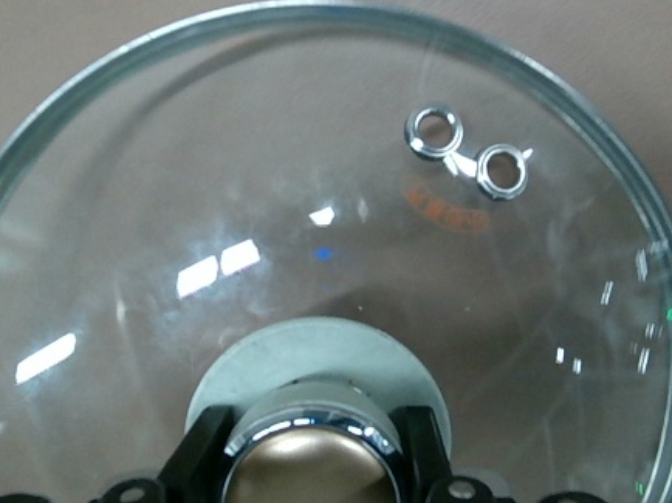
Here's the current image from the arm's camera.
Query: Does the lid at <318, 236> lie beyond 35 cm of the camera? Write "missing" for anything that's not in the picture.
Result: No.
